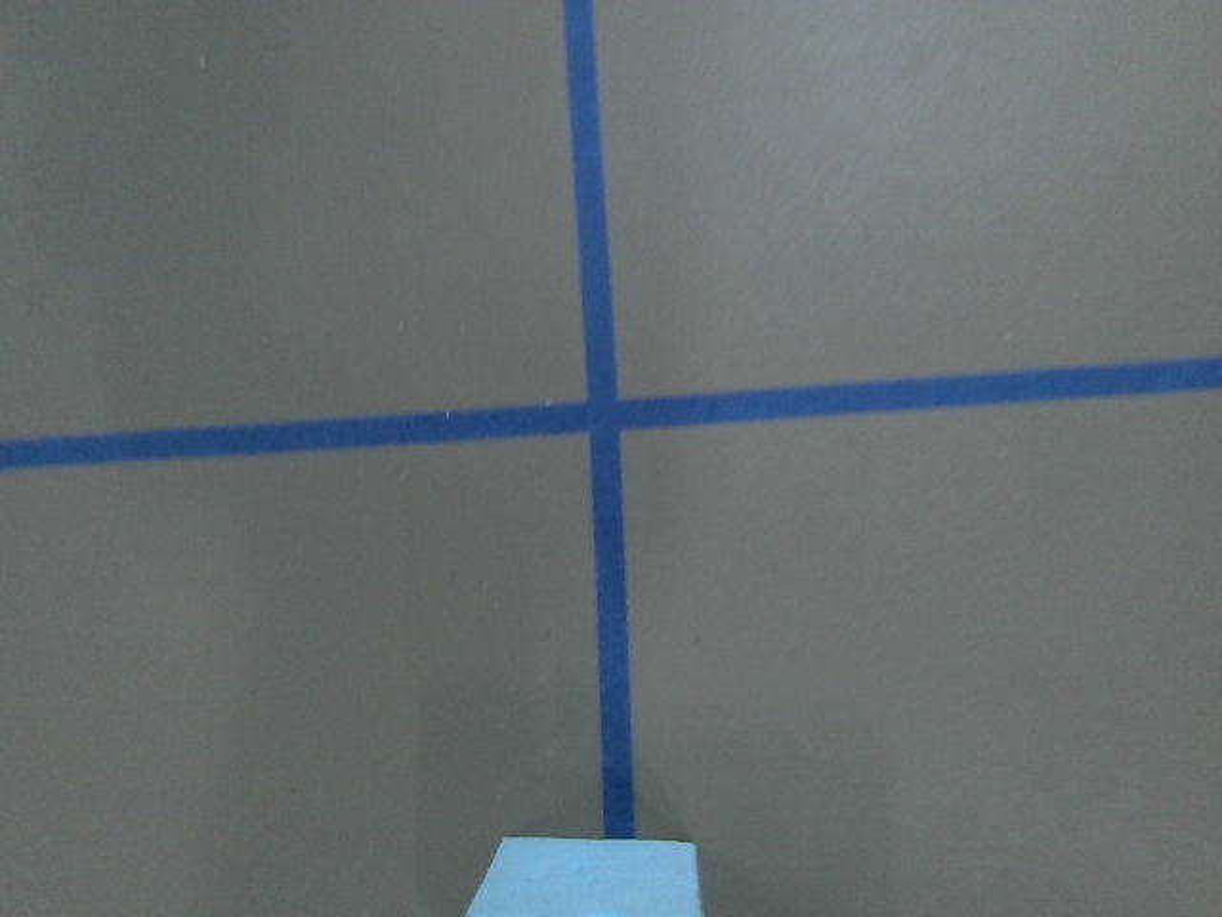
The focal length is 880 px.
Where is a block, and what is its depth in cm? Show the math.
Location: (541, 877)
Endpoints: (485, 877), (697, 877)
Size in pixels = 697 - 485 = 212 px
Physical size ≈ 6.0 cm
Depth = focal length · physical size / size in pixels = 880 · 6.0 / 212 = 24.9 cm
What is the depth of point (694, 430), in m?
0.291
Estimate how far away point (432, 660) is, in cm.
29.0
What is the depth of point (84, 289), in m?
0.307
